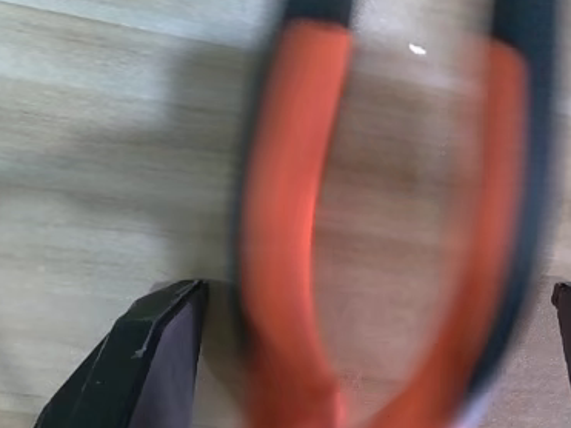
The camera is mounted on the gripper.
How far does the camera sit from the orange-and-black pliers at 285,207?
Answer:
About 11.6 centimetres.
The spot at 248,99 is how far from the camera?
Answer:
About 12.2 centimetres.
How far is it from the spot at 267,324 over to the spot at 379,347?
Answer:
About 2.7 centimetres.
How far back from the lens is the spot at 20,259?
Answer:
About 12.4 centimetres.
How far away from the viewer does the spot at 542,347 sit?
Answer:
About 12.8 centimetres.
Camera-to-spot at 379,347 range?
Answer:
About 12.7 centimetres.
What's the range from the camera to the spot at 308,90?
Answer:
About 11.7 centimetres.
How far is the orange-and-black pliers at 285,207 to the spot at 248,99?
Answer:
About 2.3 centimetres.
